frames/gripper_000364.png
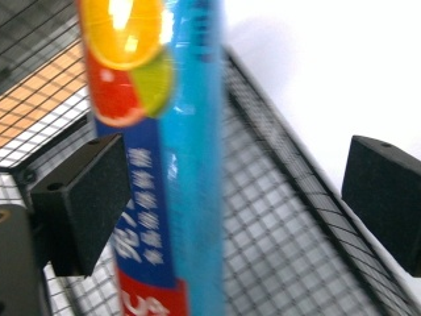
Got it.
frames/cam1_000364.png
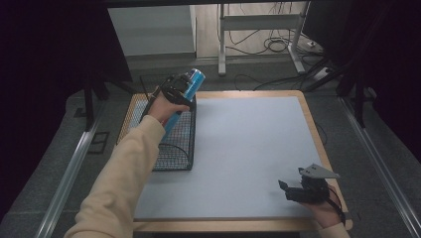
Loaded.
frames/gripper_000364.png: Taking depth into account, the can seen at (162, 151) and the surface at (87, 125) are 161 mm apart.
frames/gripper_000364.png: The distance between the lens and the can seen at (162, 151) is 127 mm.
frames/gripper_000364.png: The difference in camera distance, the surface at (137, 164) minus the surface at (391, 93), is -87 mm.
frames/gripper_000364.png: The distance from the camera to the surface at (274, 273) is 212 mm.
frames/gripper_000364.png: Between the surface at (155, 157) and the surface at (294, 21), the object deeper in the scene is the surface at (294, 21).
